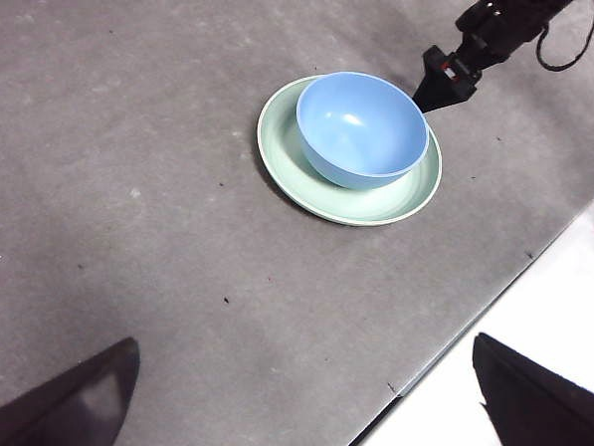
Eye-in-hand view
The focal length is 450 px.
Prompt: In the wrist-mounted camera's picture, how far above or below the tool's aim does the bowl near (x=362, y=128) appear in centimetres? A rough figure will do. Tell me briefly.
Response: Jog 1 cm up.

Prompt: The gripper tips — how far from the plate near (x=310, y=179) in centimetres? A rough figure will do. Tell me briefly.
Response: Something like 36 cm.

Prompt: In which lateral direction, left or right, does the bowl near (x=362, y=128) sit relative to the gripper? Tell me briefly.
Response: I'd say right.

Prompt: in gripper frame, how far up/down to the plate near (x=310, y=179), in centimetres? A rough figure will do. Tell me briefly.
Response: It's 3 cm down.

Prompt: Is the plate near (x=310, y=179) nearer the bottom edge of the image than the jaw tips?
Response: Nope.

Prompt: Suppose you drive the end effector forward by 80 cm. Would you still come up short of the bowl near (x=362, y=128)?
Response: nope

